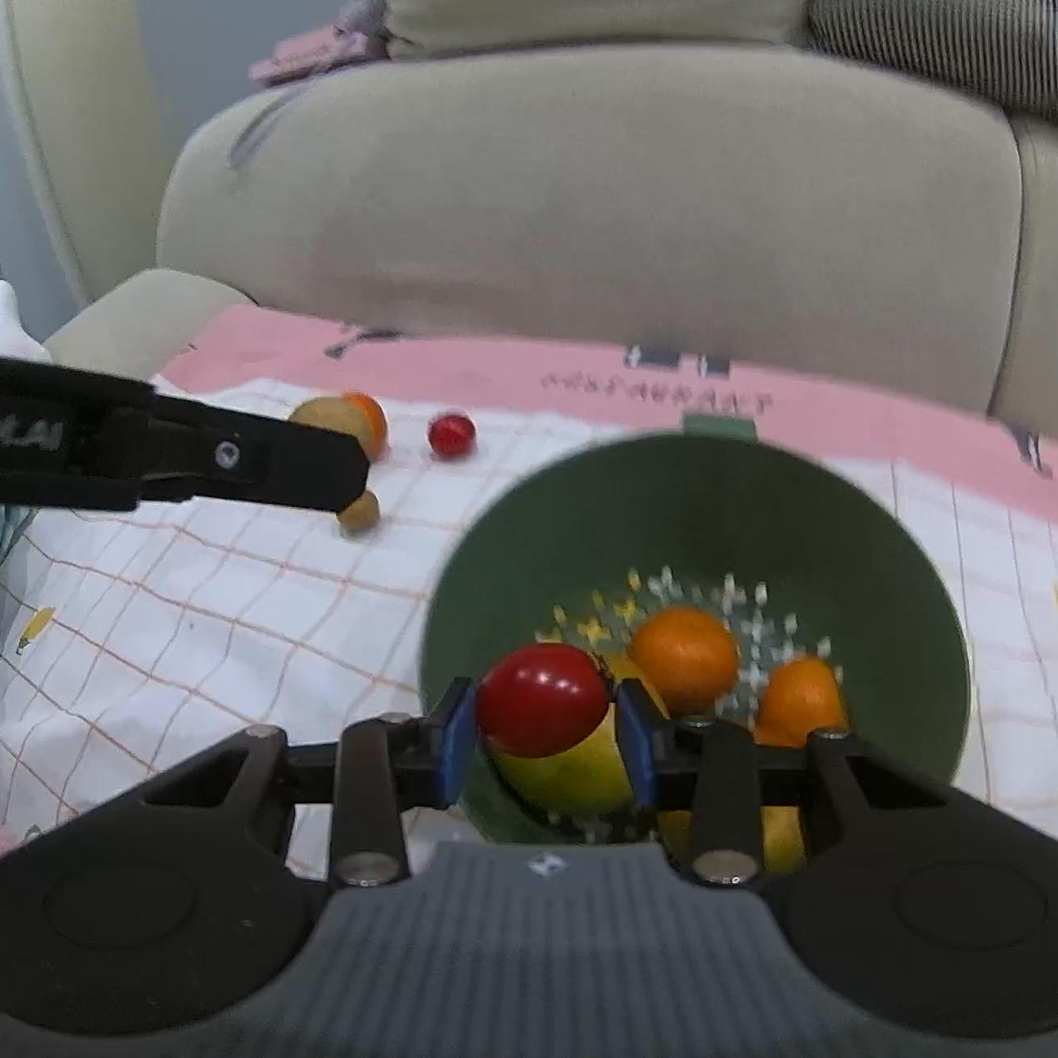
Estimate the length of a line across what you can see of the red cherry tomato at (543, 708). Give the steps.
Real size ≈ 2.5 cm
Endpoints: (517, 650), (562, 750)
Size in pixels = √((562 - 517)² + (750 - 650)²) = 110 px
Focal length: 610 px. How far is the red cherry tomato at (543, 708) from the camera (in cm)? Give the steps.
Depth = focal length · real size / size in pixels = 610 · 2.5 / 110 = 13.9 cm
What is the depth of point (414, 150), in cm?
46.5
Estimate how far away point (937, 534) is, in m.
0.31
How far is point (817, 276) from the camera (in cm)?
40.1
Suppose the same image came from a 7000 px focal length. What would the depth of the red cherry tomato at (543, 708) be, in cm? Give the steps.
Depth = focal length · real size / size in pixels = 7000 · 2.5 / 110 = 159.1 cm
